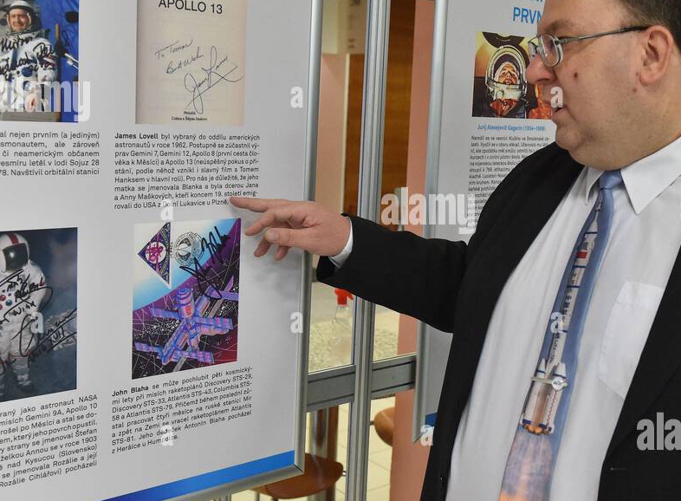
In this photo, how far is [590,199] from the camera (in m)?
1.71

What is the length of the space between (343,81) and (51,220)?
8.98 meters

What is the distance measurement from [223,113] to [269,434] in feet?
2.26

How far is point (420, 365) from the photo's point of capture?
225 centimetres

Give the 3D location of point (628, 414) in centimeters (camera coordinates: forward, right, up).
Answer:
(140, 49, -28)

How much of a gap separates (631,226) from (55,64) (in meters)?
1.07

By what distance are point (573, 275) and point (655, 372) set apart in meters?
0.28

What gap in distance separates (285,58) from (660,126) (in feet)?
2.50

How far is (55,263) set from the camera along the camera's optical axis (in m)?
1.53

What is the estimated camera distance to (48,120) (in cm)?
148

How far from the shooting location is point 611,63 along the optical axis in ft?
5.20

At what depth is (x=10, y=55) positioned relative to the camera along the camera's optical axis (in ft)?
4.72

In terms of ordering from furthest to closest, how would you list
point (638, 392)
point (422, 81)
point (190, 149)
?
point (422, 81)
point (190, 149)
point (638, 392)

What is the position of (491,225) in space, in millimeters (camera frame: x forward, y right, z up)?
(1858, 333, 54)

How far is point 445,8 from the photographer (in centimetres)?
211

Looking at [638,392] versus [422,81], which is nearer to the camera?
[638,392]

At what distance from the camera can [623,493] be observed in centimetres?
141

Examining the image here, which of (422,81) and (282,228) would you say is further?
(422,81)

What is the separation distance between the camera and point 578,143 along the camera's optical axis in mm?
1647

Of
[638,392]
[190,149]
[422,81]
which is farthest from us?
[422,81]

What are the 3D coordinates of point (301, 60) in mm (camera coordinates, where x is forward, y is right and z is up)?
(1792, -80, 395)

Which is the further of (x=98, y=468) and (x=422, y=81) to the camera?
(x=422, y=81)

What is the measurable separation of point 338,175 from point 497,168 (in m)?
8.15
